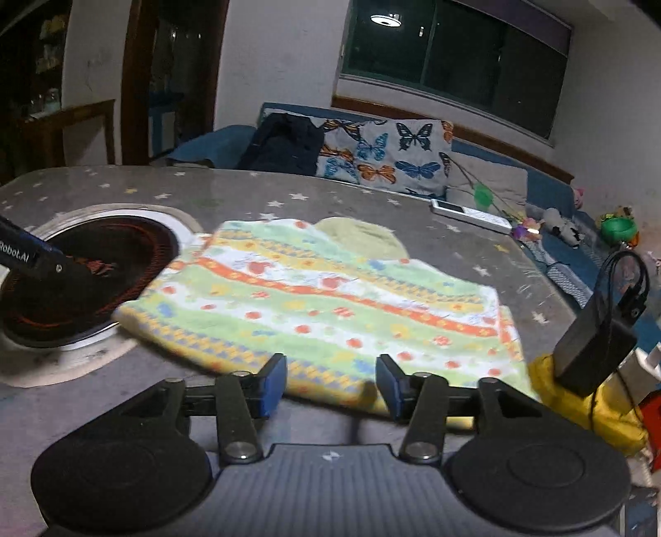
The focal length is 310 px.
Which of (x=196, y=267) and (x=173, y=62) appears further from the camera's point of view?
(x=173, y=62)

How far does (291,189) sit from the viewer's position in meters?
0.444

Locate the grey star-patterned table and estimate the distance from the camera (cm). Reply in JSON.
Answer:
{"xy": [231, 193], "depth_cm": 40.3}

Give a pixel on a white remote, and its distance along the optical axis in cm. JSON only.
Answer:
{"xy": [471, 215], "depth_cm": 45.8}

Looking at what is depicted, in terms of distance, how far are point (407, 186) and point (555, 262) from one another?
92.1 cm

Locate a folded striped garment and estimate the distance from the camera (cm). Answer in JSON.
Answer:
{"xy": [330, 305], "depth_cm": 21.8}

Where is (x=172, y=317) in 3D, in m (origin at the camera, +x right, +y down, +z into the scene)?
(-0.107, 0.022, 0.181)

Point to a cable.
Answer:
(608,303)

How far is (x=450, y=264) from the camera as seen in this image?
1.096ft

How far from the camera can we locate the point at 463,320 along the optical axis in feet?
0.748

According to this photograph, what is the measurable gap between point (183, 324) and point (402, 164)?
1.662 metres

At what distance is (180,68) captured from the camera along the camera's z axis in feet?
9.395

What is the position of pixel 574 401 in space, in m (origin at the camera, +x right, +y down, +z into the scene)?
(0.169, 0.082, 0.152)

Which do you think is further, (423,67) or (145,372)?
(423,67)

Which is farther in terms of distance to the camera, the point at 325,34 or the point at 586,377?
the point at 325,34

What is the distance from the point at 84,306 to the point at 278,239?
18.7 centimetres

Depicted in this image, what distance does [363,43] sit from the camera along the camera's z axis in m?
1.942

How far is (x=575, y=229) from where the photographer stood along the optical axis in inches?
63.54

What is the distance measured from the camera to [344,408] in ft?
0.567

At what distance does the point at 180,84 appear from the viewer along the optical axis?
2.985 m

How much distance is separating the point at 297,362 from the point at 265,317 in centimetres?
4.1
